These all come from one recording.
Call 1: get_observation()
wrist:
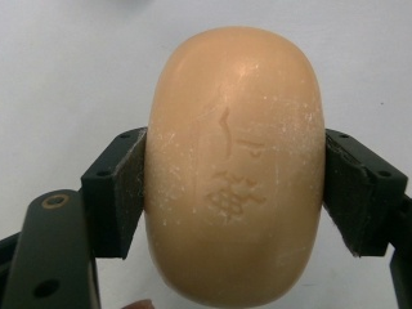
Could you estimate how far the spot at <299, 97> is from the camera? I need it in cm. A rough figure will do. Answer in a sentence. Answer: Its depth is about 9 centimetres.
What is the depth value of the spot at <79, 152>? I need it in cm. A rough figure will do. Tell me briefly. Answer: 17 centimetres.
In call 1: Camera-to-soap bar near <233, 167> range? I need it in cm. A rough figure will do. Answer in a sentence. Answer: I'd say 8 centimetres.
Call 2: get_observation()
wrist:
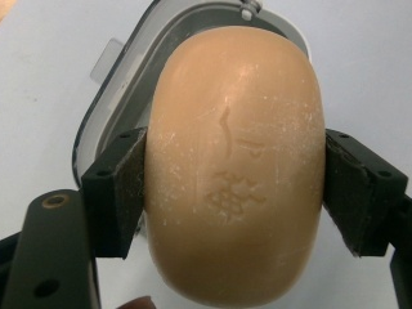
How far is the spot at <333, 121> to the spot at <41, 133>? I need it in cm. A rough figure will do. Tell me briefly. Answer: ~19 centimetres
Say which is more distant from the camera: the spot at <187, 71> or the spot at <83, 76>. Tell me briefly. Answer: Farther: the spot at <83, 76>
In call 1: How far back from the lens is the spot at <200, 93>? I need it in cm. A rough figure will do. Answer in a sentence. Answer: The depth is 8 centimetres.
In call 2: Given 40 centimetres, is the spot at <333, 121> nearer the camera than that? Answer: yep
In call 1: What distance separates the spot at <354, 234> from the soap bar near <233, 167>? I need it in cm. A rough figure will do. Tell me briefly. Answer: About 4 centimetres.
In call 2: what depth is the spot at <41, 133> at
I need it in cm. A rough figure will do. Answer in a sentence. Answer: I'd estimate 19 centimetres.
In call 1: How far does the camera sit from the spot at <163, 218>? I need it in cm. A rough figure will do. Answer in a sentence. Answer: It's about 9 centimetres away.
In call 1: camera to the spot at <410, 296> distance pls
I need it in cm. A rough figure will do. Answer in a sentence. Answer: It's about 6 centimetres away.
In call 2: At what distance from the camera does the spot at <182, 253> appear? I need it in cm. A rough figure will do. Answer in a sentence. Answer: That's 8 centimetres.
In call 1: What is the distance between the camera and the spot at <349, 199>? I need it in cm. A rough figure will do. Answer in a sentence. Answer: The depth is 8 centimetres.
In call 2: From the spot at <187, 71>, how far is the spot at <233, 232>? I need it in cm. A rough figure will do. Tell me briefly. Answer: Roughly 5 centimetres in a straight line.
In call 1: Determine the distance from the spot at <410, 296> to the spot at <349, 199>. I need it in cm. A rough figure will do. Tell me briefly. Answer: 3 centimetres or so.
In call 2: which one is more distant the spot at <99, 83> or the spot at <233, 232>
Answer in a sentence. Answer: The spot at <99, 83>, it's more distant.
